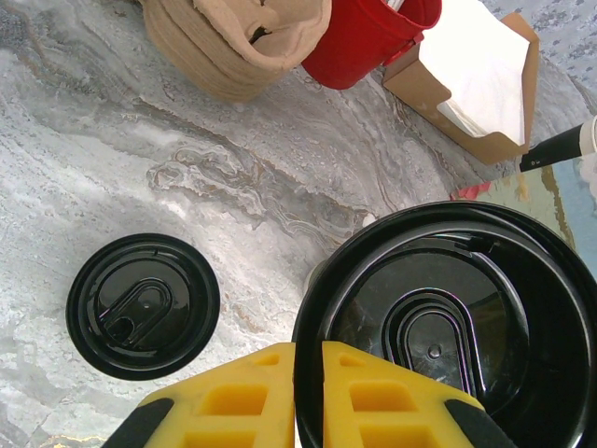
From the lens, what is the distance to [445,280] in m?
0.117

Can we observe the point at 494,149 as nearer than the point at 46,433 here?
No

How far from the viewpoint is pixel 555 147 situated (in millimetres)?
499

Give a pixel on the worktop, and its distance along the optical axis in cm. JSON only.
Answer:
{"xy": [280, 168], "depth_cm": 35.5}

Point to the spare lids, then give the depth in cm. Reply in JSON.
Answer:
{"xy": [143, 305], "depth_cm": 24.0}

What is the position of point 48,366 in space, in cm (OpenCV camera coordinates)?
(-17.1, 9.5, 24.2)

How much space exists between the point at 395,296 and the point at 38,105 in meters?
0.289

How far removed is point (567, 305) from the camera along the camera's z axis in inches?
4.01

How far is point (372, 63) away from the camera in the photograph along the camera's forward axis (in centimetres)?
36.1

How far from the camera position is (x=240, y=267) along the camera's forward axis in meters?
0.318

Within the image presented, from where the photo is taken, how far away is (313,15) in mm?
266

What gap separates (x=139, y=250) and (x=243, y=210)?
4.31 inches

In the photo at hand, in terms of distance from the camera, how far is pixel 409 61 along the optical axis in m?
0.403

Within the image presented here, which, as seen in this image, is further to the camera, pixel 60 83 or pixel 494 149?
pixel 494 149

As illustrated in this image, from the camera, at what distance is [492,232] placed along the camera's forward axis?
0.327 ft

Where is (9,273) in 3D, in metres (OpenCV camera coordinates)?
(-0.195, 0.032, 0.240)

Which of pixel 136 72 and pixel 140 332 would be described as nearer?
pixel 140 332

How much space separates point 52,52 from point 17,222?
13.2 cm

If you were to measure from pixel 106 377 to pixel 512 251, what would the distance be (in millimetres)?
271
